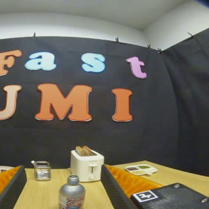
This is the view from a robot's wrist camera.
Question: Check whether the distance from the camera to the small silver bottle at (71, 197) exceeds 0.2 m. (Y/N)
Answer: Y

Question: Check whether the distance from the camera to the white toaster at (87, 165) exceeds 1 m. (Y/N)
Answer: N

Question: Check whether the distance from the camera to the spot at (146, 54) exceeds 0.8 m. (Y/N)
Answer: Y

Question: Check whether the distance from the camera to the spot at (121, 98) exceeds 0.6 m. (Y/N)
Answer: Y

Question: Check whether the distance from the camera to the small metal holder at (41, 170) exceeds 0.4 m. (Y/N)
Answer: Y

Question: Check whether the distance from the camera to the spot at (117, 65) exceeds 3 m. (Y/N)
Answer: N

